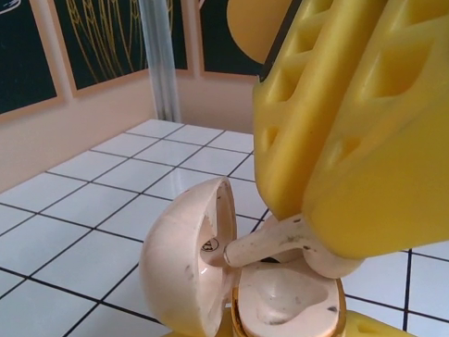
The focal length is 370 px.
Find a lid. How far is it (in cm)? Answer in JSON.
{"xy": [188, 279], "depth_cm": 6.5}
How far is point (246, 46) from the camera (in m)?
0.767
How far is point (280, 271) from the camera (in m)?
0.077
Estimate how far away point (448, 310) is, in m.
0.375
